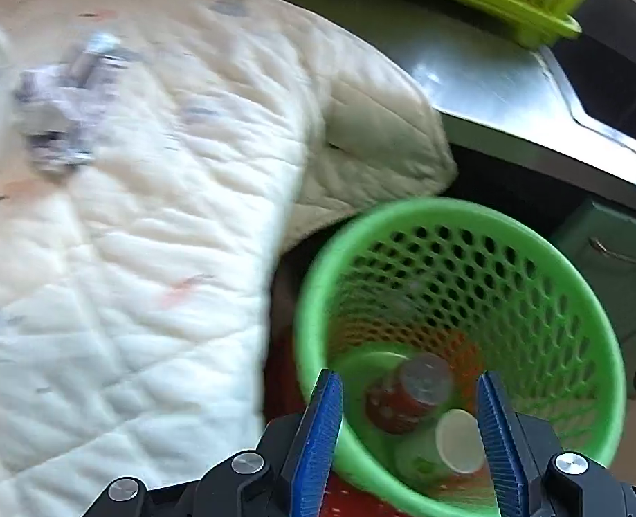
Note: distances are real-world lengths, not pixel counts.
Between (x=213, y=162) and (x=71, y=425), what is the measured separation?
0.501 feet

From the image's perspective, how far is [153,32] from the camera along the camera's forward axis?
0.302m

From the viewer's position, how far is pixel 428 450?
1.284 feet

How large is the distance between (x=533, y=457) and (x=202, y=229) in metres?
0.178

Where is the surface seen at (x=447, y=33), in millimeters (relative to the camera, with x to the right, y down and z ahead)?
(135, -259, 423)

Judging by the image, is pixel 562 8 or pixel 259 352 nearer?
pixel 259 352

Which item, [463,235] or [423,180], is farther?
[423,180]

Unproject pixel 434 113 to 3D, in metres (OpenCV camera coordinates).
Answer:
(0.091, -0.120, 0.326)

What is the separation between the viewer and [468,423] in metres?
0.394

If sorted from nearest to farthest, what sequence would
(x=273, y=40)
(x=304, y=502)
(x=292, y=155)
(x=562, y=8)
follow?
1. (x=304, y=502)
2. (x=292, y=155)
3. (x=273, y=40)
4. (x=562, y=8)

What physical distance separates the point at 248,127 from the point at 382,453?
15.15 inches

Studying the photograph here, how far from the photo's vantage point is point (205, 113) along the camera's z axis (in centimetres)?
25.4

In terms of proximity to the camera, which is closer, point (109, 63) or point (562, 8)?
point (109, 63)

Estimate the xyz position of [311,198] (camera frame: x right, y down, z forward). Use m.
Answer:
(-0.008, -0.061, 0.436)

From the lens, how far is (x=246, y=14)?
338 mm

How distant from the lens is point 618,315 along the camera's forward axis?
0.573 metres

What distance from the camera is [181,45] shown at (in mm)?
294

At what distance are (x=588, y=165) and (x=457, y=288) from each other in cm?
18.5

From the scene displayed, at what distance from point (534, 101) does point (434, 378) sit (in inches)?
12.09

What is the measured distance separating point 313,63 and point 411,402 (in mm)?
321

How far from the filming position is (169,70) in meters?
0.274

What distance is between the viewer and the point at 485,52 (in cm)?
42.1

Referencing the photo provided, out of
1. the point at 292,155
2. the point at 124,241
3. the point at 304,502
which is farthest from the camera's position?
the point at 292,155
